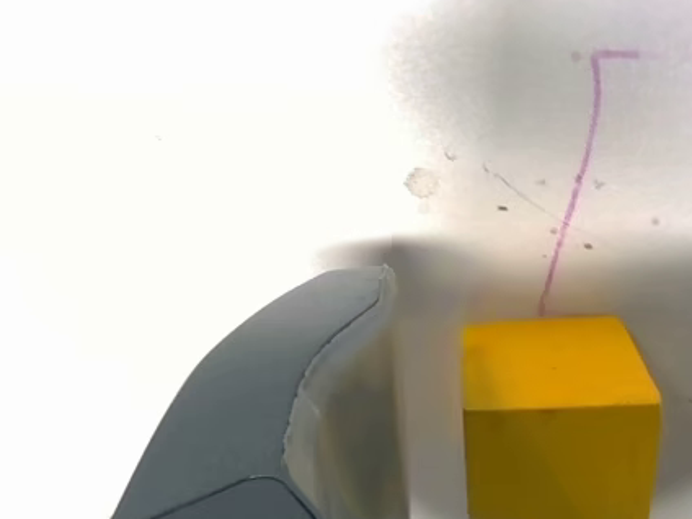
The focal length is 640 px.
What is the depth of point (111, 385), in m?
0.185
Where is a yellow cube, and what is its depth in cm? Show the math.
Pixel: (557, 446)
Endpoints: (464, 432), (660, 432)
Size in pixels = 660 - 464 = 196 px
Physical size ≈ 3.9 cm
Depth = focal length * physical size / size in pixels = 640 * 3.9 / 196 = 12.7 cm
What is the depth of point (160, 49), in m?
0.141
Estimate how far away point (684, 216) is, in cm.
14.9
